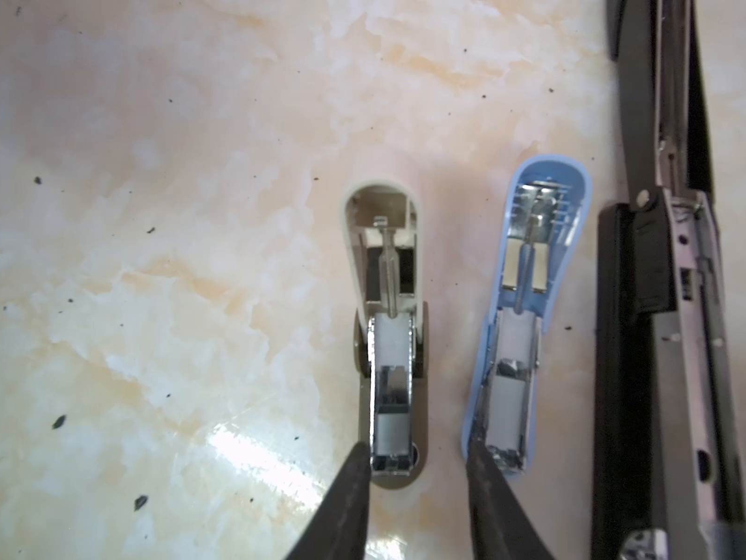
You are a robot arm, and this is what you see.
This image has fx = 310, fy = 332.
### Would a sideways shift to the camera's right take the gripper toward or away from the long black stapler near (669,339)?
toward

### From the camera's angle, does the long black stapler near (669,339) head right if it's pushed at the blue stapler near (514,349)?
no

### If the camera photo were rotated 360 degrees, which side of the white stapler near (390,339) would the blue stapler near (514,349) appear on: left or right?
right

